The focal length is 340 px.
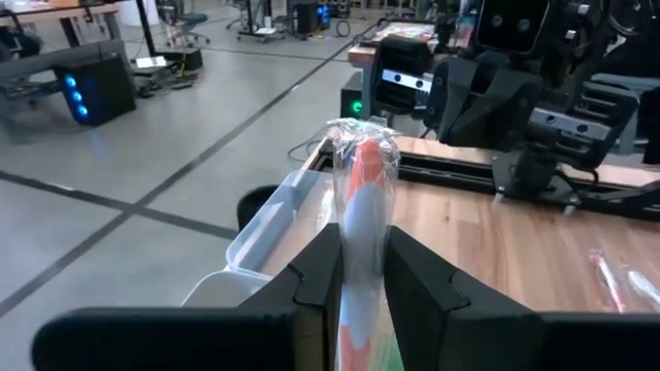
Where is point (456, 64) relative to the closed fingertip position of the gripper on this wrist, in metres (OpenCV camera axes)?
(0.081, -0.110, 0.133)

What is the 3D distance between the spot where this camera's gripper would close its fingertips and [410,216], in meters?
0.43

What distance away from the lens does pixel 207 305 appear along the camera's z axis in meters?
0.32

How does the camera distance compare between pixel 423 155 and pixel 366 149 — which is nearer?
pixel 366 149

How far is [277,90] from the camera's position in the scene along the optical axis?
12.478ft

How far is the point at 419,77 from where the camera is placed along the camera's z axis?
0.28 meters

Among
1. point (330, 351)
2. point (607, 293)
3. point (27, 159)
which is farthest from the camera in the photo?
point (27, 159)

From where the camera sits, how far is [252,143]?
272.9 centimetres

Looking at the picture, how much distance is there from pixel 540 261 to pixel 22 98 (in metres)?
3.87

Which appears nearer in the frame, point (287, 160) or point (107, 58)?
point (287, 160)

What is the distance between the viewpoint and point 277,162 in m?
2.48

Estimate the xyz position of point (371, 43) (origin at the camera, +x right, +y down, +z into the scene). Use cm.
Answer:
(19.6, -71.5, 164.8)

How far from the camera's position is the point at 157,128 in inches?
116.07

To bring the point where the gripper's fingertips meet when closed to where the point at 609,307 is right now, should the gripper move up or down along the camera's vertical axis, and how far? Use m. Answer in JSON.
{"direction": "down", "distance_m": 0.121}

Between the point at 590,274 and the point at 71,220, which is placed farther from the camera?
the point at 71,220

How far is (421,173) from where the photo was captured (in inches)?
23.77

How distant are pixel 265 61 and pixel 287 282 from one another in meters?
5.32

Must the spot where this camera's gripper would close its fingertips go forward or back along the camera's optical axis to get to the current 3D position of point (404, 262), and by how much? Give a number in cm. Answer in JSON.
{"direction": "back", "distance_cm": 3.1}

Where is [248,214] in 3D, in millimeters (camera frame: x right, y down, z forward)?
(-123, 39, 490)

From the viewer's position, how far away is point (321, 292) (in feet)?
0.21

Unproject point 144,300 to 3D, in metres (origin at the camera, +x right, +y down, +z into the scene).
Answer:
(-0.802, 0.481, 1.418)

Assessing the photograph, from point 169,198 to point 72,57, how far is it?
191.6cm

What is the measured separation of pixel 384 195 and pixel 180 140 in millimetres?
2958

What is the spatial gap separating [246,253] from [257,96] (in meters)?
3.49

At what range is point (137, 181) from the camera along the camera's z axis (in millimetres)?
2221

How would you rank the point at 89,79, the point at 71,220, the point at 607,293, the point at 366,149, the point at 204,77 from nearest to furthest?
the point at 366,149, the point at 607,293, the point at 71,220, the point at 89,79, the point at 204,77

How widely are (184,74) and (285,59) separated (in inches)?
58.61
